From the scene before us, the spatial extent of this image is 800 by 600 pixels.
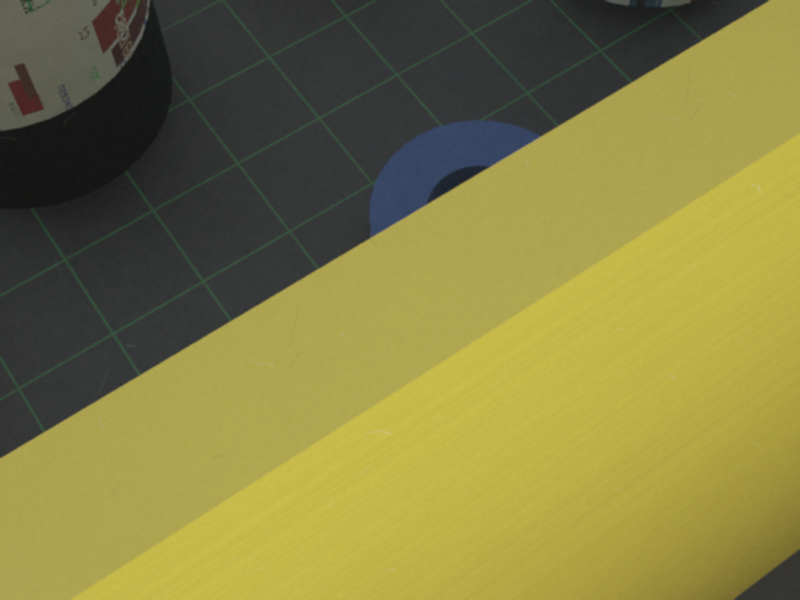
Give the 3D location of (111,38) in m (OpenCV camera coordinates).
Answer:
(-0.080, -0.072, 0.335)

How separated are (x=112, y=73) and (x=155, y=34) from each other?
29 mm

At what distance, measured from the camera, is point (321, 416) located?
0.148 meters

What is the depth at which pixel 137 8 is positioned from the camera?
0.345m

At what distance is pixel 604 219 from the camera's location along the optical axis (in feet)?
0.526

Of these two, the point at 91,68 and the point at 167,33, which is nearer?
the point at 91,68

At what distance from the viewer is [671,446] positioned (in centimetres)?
28.9

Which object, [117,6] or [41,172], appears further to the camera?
[41,172]

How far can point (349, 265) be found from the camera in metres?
0.157

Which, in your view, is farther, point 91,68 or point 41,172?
point 41,172

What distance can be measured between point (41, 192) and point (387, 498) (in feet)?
0.727

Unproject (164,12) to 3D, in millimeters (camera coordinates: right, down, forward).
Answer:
(-80, -97, 408)

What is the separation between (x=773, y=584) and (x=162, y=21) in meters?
0.731

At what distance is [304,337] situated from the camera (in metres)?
0.153

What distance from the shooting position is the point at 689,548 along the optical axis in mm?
481

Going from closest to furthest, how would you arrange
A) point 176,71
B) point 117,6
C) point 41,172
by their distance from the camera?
point 117,6 → point 41,172 → point 176,71

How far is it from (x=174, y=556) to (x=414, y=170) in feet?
0.726

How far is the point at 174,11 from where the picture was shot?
0.408 metres

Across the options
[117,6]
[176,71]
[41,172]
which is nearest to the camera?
[117,6]

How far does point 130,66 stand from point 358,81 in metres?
0.078

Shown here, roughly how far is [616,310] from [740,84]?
0.037 metres

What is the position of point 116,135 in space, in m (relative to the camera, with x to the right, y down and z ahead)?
(-0.085, -0.049, 0.363)

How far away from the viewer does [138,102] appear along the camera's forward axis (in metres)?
0.364
